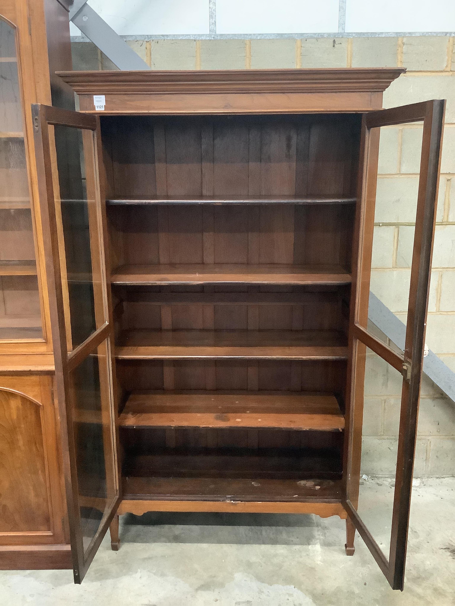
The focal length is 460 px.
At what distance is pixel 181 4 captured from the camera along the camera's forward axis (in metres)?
2.09

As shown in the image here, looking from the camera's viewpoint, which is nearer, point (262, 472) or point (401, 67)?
point (401, 67)

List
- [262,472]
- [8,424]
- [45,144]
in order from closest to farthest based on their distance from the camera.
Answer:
[45,144] → [8,424] → [262,472]

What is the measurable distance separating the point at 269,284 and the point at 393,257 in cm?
55

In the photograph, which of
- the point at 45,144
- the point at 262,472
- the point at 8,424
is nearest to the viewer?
the point at 45,144

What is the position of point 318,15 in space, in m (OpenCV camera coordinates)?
(0.41, -1.30, 2.09)

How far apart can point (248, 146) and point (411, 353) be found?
3.81 feet

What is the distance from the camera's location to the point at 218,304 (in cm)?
224

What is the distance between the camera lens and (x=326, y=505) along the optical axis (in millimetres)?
2006

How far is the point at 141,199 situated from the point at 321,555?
1.73 metres

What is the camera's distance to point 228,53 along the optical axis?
2.12 m

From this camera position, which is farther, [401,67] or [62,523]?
[62,523]

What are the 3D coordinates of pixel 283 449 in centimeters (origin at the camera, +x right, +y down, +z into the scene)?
(29, 76, 238)

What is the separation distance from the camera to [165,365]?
7.54 feet

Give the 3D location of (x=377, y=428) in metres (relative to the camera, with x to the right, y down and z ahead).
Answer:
(0.80, 0.66, 2.44)

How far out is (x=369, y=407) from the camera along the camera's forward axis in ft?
7.60

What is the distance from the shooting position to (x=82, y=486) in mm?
1731

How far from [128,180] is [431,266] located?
136 cm

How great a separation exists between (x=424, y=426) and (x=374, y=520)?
0.90 metres

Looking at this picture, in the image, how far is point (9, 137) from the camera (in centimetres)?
170

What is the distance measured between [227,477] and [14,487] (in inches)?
36.1

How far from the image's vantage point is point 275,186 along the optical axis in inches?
82.7
